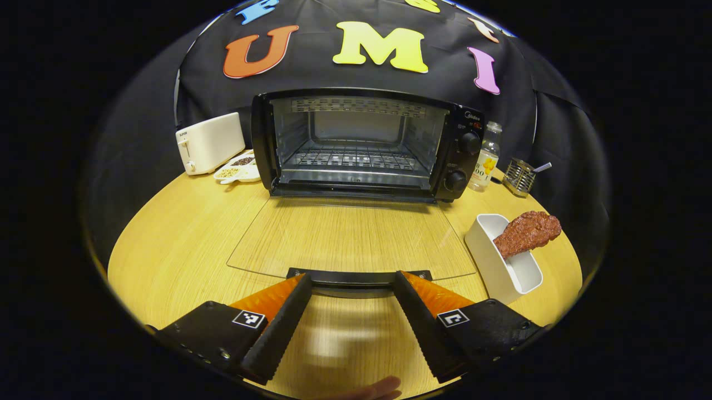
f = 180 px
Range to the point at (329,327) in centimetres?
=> 12.5 cm.
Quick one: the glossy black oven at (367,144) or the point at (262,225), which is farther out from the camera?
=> The glossy black oven at (367,144).
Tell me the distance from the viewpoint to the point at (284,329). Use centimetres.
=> 7.1 cm.
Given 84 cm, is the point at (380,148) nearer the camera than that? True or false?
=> True.
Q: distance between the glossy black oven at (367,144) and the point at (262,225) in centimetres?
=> 30.6 cm.
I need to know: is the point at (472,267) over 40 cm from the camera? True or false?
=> False.
